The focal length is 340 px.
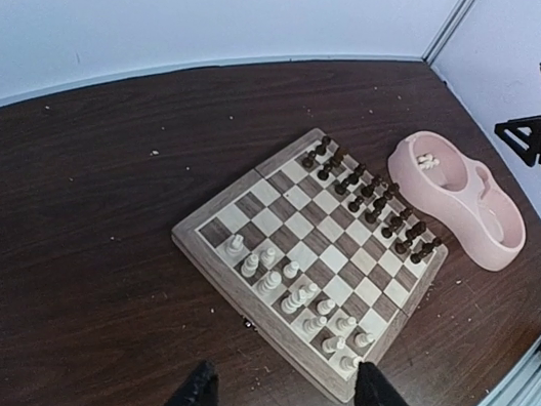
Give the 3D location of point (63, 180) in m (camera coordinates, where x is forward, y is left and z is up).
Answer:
(0.418, 0.286, 0.030)

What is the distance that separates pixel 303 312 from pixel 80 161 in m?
0.364

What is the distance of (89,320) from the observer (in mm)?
342

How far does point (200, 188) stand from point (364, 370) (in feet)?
1.324

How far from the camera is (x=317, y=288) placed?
0.403m

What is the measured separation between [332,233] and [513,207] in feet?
1.280

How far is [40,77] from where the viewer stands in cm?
47.9

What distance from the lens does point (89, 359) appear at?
320mm

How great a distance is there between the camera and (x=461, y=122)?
0.720 metres

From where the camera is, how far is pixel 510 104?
69.6cm

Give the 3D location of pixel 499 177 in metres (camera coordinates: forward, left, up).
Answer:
(0.656, -0.513, 0.056)

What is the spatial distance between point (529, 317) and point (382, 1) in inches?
27.97

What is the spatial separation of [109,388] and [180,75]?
1.637ft

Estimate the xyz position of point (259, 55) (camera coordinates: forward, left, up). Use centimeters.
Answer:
(65.9, 2.3, 29.8)

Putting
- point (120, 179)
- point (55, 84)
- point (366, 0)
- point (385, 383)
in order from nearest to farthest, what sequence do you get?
point (385, 383)
point (120, 179)
point (55, 84)
point (366, 0)

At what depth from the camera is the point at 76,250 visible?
378mm

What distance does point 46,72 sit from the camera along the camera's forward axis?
0.478 meters

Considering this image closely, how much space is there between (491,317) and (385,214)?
25.9cm

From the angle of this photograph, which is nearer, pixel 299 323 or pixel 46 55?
pixel 299 323

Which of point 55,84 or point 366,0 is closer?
point 55,84

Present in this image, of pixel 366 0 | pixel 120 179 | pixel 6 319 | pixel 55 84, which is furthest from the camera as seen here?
pixel 366 0

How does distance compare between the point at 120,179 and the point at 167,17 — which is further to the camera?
the point at 167,17

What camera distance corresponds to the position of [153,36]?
525 millimetres
